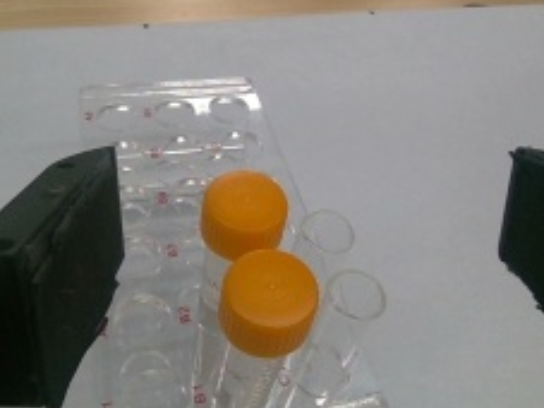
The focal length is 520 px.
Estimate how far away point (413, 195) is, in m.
0.307
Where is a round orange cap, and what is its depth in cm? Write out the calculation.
Location: (272, 286)
Endpoints: (268, 250), (268, 356)
Size in pixels = 356 - 250 = 106 px
True size ≈ 2.2 cm
Depth = focal length * true size / size in pixels = 520 * 2.2 / 106 = 10.8 cm
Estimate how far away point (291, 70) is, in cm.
38.3
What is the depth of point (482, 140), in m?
0.352
